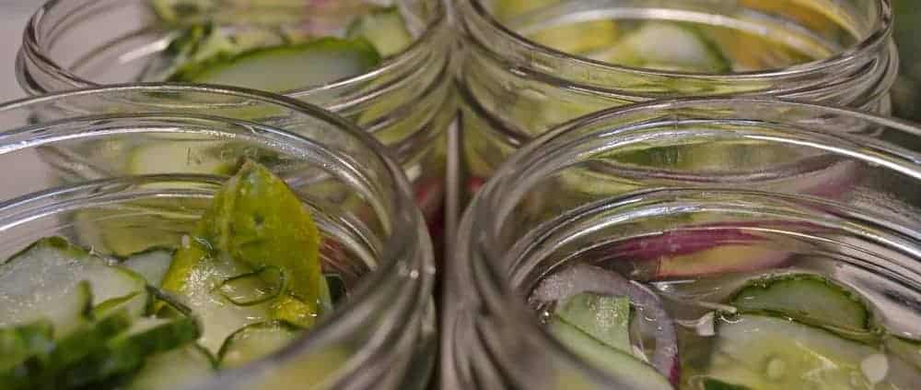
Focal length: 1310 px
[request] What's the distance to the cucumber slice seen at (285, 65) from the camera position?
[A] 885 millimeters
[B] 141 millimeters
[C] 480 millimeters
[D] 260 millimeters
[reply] [D] 260 millimeters
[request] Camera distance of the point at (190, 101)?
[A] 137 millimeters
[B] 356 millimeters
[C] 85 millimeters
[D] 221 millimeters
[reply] [D] 221 millimeters
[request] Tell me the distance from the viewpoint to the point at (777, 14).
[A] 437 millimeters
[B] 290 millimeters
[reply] [B] 290 millimeters
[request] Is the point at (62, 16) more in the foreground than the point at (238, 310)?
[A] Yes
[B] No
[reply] [B] No
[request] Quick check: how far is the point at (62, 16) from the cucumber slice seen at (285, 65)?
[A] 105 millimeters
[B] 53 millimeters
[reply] [B] 53 millimeters
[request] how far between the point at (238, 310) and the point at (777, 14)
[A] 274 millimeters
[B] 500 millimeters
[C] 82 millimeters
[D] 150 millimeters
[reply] [D] 150 millimeters
